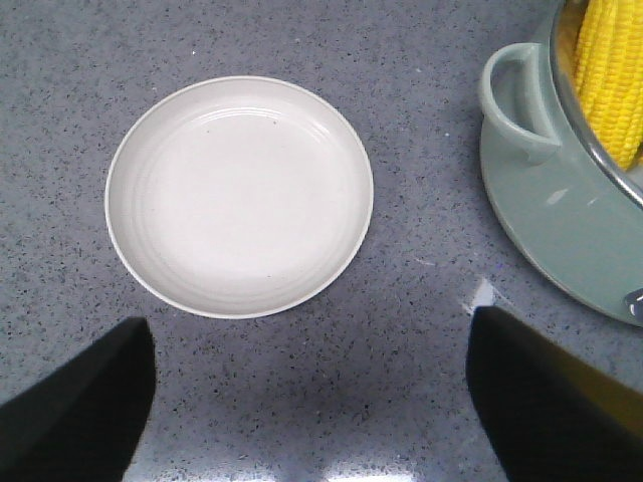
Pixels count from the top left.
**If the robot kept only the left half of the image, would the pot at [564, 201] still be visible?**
No.

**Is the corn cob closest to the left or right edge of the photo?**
Right.

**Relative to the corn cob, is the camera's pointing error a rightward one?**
No.

